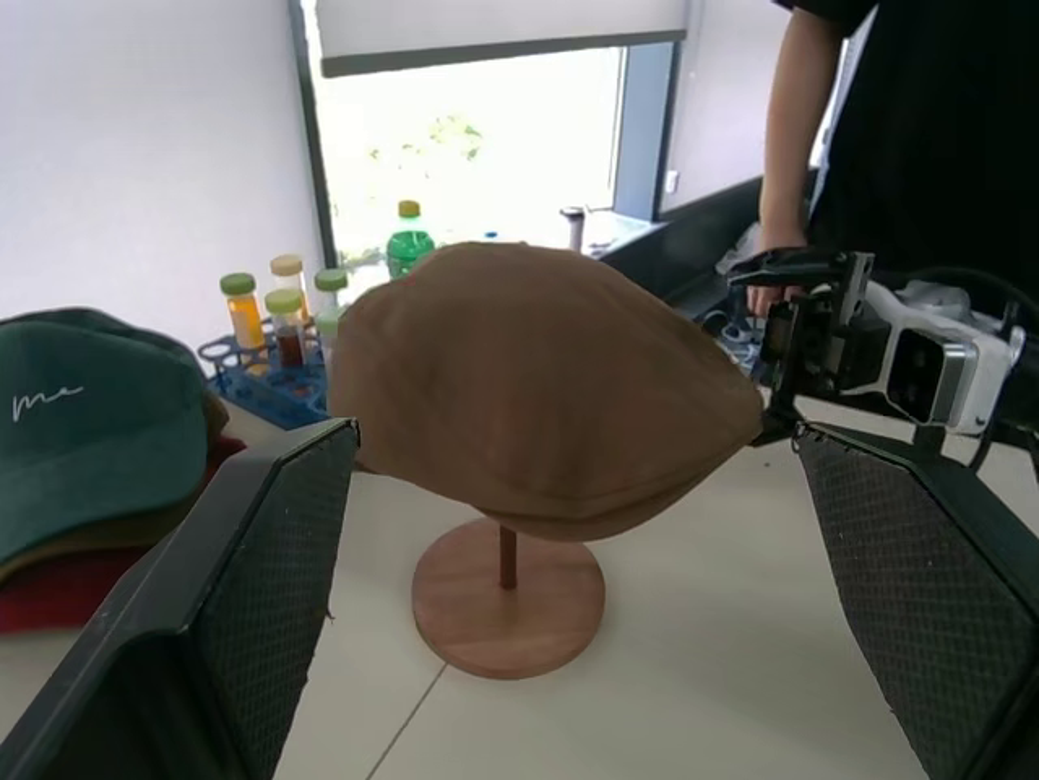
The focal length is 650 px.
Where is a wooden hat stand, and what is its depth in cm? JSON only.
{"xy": [507, 608], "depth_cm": 44.1}
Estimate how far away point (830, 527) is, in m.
0.094
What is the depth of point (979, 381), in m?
0.309
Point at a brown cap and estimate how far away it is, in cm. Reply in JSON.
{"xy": [521, 382], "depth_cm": 29.7}
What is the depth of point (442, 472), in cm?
30.2
